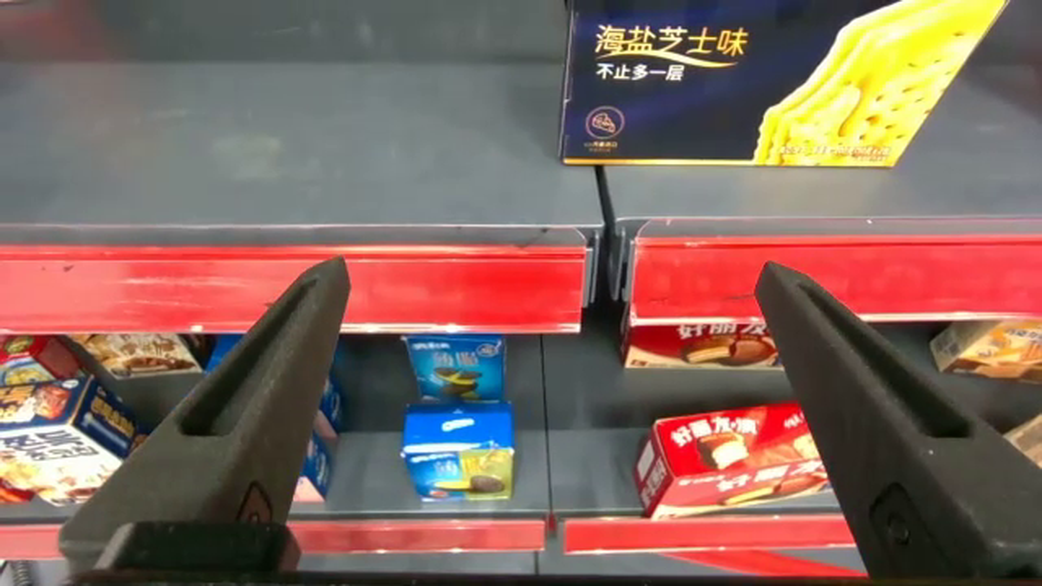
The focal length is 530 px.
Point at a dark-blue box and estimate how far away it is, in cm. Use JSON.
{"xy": [458, 438], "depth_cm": 49.5}
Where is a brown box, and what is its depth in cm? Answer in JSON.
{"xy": [989, 349], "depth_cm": 58.3}
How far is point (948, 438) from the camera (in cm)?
7.7
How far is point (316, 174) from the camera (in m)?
0.271
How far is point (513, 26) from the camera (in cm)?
34.4
